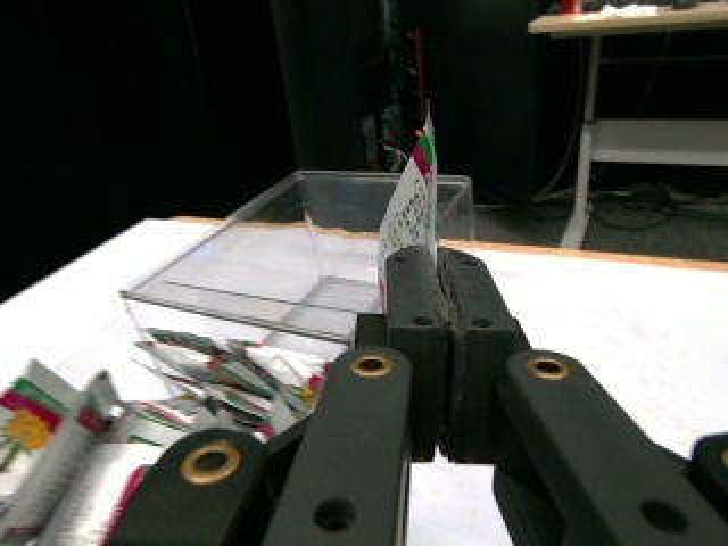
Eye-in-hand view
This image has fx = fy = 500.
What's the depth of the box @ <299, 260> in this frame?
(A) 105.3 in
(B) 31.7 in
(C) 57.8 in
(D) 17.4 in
D
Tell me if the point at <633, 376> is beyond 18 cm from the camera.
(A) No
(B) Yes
B
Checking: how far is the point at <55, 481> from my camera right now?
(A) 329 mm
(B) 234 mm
B
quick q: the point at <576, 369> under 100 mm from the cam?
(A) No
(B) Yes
B
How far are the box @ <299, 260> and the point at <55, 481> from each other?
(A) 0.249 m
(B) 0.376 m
A
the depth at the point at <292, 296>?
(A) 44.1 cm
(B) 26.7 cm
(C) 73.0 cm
A
